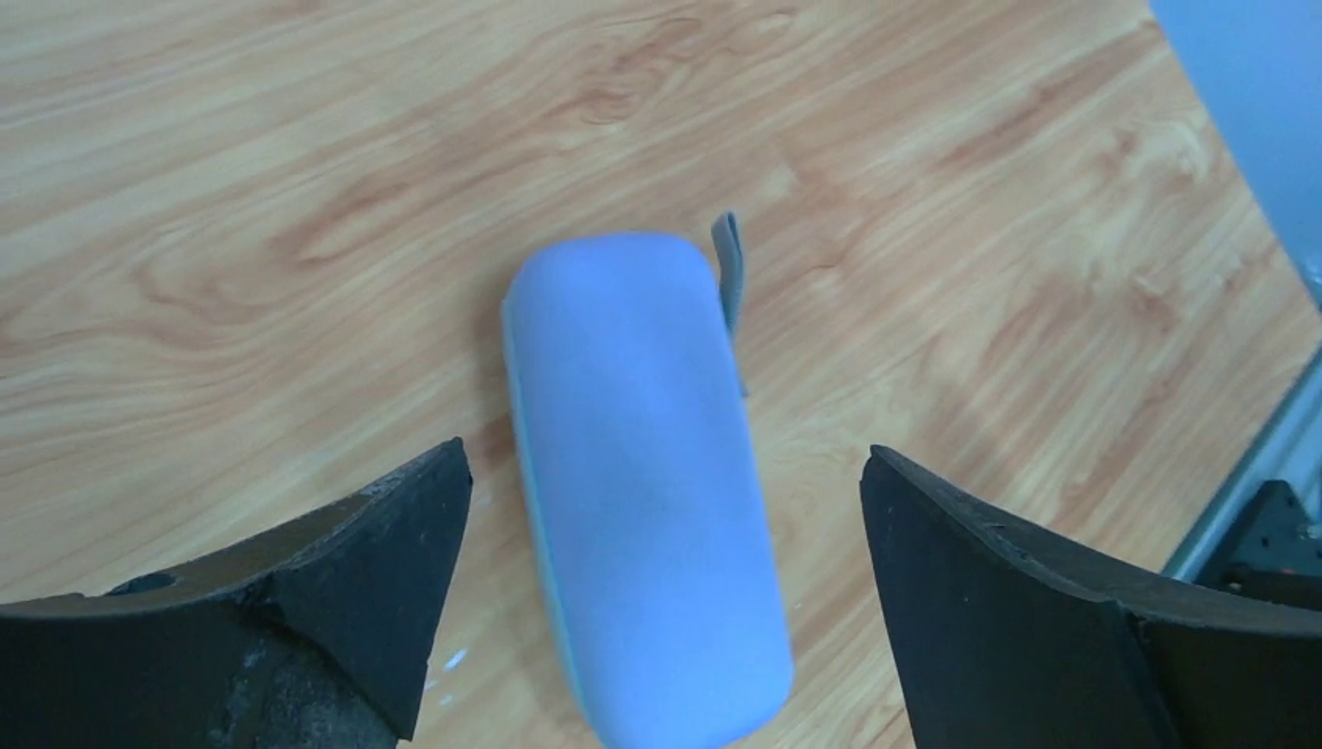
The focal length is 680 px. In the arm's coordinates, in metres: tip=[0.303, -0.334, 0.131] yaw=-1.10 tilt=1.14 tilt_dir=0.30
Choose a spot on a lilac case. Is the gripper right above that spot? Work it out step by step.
Lilac case: pixel (625, 401)
Spot straight below the gripper: (592, 480)
Gap right in the image: about 0.010 m
Gap up in the image: about 0.025 m
Image right, in the arm's axes = (cos(yaw), sin(yaw)) = (cos(-1.10), sin(-1.10)) = (0.454, -0.891)
Image up, in the arm's axes = (-sin(yaw), cos(yaw)) = (0.891, 0.454)
Move = gap right * image right + gap up * image up = 0.010 * (0.454, -0.891) + 0.025 * (0.891, 0.454) = (0.027, 0.002) m
Target = tip + move = (0.303, -0.334) + (0.027, 0.002) = (0.330, -0.332) m
Distance to move = sqrt(0.027^2 + 0.002^2) = 0.027 m
Lined up (within 0.02 m)? 0.027 >= 0.02, so no
